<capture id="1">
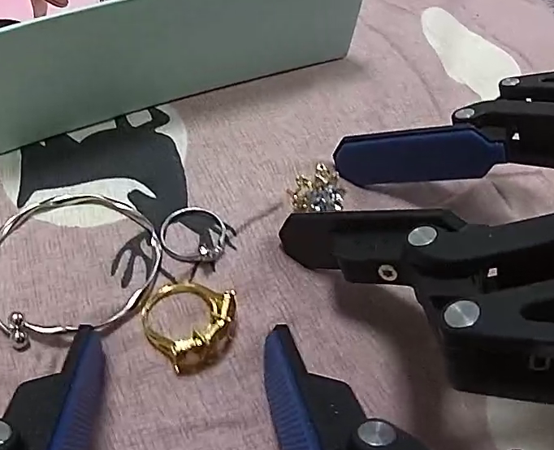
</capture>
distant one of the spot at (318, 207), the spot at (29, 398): the spot at (318, 207)
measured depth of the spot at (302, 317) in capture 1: 136mm
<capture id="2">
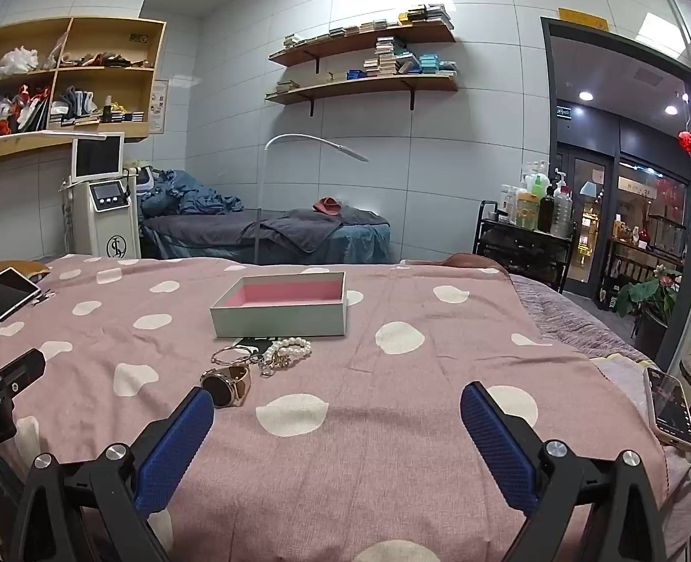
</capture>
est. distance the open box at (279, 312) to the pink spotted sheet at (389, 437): 244mm
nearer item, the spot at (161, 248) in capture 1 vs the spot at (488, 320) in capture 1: the spot at (488, 320) in capture 1
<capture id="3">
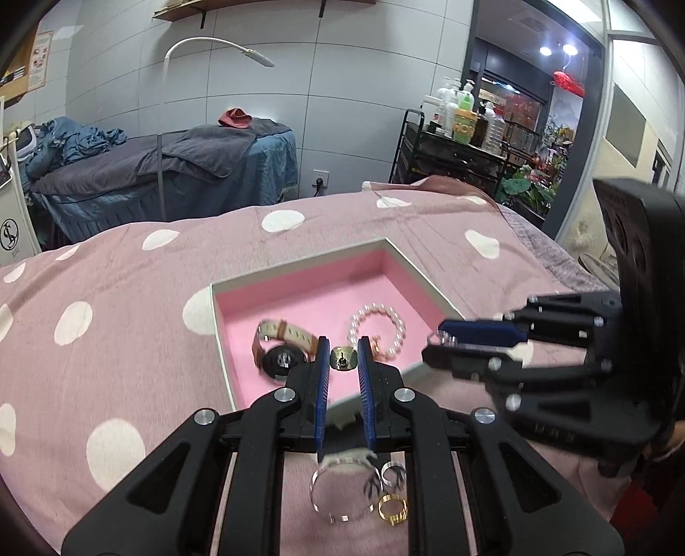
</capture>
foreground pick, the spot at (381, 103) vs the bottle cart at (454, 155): the bottle cart at (454, 155)
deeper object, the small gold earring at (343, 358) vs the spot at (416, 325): the spot at (416, 325)
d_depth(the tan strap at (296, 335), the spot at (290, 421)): 118mm
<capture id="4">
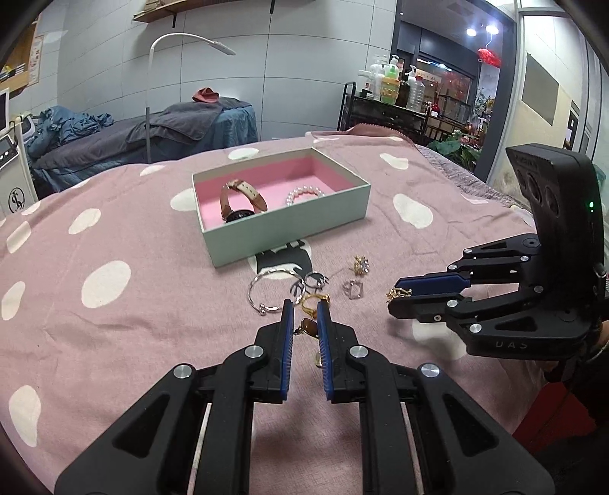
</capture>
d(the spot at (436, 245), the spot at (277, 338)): 245mm
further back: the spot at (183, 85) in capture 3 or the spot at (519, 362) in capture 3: the spot at (183, 85) in capture 3
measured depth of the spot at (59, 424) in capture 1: 79mm
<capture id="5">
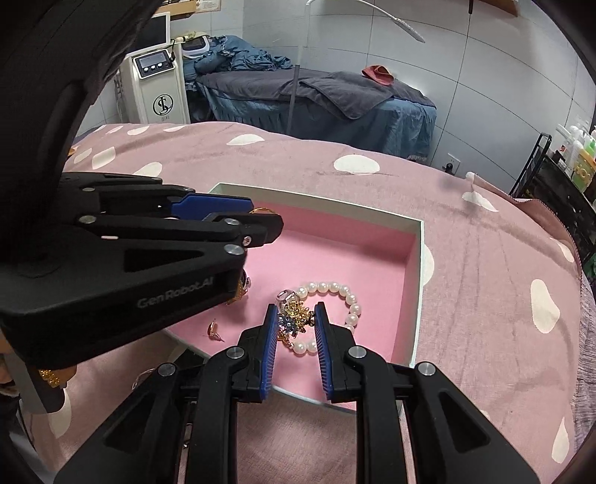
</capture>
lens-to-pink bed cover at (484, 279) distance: 173mm
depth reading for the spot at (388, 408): 50mm
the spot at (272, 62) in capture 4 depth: 1078mm
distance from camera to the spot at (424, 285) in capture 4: 160mm
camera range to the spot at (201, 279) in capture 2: 659mm
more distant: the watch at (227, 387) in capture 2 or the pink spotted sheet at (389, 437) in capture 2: the watch
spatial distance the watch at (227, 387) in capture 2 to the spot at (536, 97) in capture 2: 1655mm
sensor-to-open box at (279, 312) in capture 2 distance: 420mm
